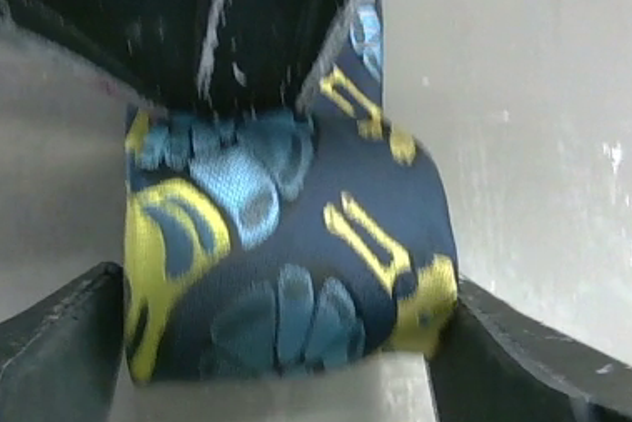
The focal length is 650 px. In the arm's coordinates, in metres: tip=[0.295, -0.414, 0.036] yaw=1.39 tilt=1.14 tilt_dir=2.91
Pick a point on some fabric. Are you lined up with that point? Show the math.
Fabric: pixel (287, 251)
Going straight down, the gripper lands at: (269, 278)
Error right in the image ≈ 0.000 m
Error up in the image ≈ -0.001 m
Image right, in the arm's axes = (cos(yaw), sin(yaw)) = (cos(1.39), sin(1.39)) = (0.180, 0.984)
Image up, in the arm's axes = (-sin(yaw), cos(yaw)) = (-0.984, 0.180)
Move = error right * image right + error up * image up = 0.000 * (0.180, 0.984) + (-0.001) * (-0.984, 0.180) = (0.001, 0.000) m
Target = tip + move = (0.295, -0.414) + (0.001, 0.000) = (0.296, -0.414) m
Length of the move = sqrt(0.001^2 + 0.000^2) = 0.001 m
Lined up (within 0.02 m)? 0.001 < 0.02, so yes
